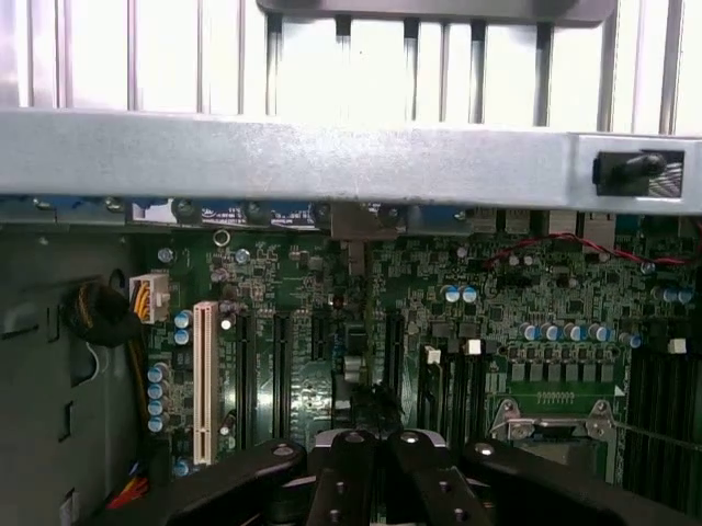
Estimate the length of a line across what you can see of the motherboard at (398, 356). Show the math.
Actual span ≈ 28.7 cm
Endpoints: (149, 364), (679, 349)
Span in the image = √((679 - 149)² + (364 - 349)²) = 530 px
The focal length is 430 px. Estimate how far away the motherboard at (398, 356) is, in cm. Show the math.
Depth = focal length · actual span / span in the image = 430 · 28.7 / 530 = 23.3 cm
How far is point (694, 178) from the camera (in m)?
0.090
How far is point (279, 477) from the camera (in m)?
0.093
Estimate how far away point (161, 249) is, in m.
0.230
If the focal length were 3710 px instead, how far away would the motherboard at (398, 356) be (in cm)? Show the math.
Depth = focal length · actual span / span in the image = 3710 · 28.7 / 530 = 200.9 cm
